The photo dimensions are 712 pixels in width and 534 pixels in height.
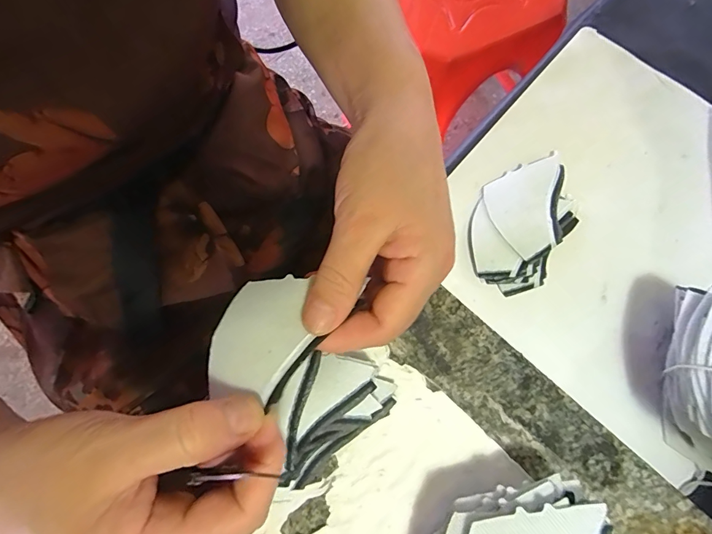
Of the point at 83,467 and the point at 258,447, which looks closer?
the point at 83,467

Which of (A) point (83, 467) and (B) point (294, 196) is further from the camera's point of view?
(B) point (294, 196)

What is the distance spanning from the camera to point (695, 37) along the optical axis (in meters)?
0.369

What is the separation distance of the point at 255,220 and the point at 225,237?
50 millimetres

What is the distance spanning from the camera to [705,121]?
1.133ft

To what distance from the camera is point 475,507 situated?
0.721 feet

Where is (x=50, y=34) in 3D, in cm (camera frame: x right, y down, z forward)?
(-12.8, -9.8, 16.9)

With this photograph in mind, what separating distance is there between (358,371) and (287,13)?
24.9 cm

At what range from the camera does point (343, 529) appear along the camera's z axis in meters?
0.253

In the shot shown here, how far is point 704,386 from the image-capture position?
0.234 m

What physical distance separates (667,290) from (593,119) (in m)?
0.161

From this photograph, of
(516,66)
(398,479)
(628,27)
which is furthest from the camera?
(516,66)

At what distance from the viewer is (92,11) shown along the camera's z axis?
172mm

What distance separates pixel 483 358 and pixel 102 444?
8.44 inches

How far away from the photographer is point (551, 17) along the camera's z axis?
2.233 feet

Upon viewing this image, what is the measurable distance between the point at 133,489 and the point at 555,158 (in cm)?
35.6

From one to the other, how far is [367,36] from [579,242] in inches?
8.98

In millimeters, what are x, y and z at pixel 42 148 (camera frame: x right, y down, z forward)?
(-141, -54, 184)

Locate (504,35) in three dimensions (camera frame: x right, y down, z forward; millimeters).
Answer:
(274, -428, 726)

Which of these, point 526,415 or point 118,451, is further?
point 526,415

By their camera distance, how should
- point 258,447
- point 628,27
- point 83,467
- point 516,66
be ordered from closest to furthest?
point 83,467 < point 258,447 < point 628,27 < point 516,66

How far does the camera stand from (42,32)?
0.168 metres

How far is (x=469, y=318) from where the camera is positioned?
0.924 feet
